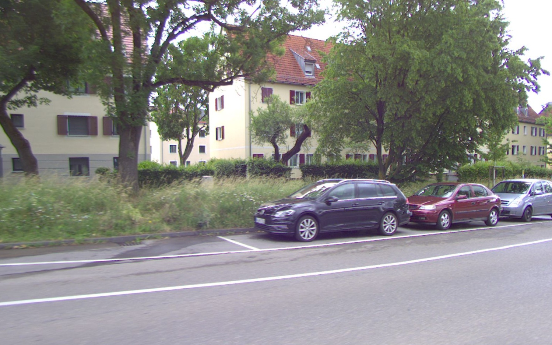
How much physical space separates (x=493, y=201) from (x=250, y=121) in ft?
58.1

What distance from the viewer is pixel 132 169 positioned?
1480cm

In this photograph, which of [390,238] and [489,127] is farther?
[489,127]

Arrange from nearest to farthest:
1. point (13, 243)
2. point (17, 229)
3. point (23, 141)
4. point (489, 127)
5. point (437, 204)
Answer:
point (13, 243), point (17, 229), point (437, 204), point (23, 141), point (489, 127)

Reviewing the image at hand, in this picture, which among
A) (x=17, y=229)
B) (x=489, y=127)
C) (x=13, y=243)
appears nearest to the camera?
(x=13, y=243)

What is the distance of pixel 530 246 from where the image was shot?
8.48m

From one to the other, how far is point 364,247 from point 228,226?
3.73 m

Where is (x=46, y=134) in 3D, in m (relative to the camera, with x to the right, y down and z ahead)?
(-15.69, -2.47, 24.09)

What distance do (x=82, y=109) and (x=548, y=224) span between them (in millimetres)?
26542

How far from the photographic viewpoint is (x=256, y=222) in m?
9.16

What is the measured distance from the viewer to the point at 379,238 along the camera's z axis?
896cm

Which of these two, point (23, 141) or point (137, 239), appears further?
point (23, 141)

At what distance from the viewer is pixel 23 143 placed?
17.2m

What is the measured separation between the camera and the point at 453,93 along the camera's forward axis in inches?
696

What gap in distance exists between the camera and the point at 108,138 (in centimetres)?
2565

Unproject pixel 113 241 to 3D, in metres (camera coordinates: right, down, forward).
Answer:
(-3.75, 1.53, 8.17)

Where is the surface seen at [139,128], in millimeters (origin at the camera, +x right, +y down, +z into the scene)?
(-5806, -1788, 15088)

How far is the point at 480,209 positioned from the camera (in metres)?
12.2

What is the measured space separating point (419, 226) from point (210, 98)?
31.3 metres

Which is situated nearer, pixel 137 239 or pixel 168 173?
pixel 137 239

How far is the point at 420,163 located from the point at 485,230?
8.52 m

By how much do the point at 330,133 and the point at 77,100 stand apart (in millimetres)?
17771

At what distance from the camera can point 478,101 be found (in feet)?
57.0
